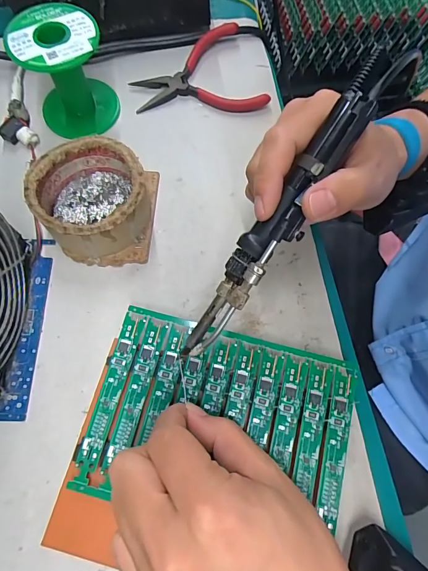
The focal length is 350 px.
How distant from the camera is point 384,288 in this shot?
0.430 meters

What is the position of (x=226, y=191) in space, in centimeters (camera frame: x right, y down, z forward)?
(1.1, -8.2, 30.9)

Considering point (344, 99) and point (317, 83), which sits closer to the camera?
point (344, 99)

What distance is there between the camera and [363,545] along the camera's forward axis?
0.204 meters

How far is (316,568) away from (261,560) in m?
0.029

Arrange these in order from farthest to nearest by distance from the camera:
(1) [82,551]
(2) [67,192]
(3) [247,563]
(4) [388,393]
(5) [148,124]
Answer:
(4) [388,393], (5) [148,124], (2) [67,192], (1) [82,551], (3) [247,563]

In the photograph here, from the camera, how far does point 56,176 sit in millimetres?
286

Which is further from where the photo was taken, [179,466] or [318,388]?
[318,388]

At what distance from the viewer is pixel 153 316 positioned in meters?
0.255

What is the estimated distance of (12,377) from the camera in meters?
0.250

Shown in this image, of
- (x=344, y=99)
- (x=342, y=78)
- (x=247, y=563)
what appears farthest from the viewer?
(x=342, y=78)

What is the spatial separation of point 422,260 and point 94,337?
346 mm

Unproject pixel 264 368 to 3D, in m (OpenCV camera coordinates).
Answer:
(0.035, 0.057, 0.244)

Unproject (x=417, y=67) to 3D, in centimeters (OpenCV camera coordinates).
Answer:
(37.2, -39.9, 64.8)

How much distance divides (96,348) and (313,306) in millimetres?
166

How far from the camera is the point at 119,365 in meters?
0.243

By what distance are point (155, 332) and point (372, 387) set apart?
305 millimetres

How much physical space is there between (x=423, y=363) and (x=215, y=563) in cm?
30.0

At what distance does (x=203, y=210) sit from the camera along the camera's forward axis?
0.992 feet

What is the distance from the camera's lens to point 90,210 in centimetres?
29.2

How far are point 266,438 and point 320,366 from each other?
2.37 inches

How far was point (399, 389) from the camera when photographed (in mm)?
406
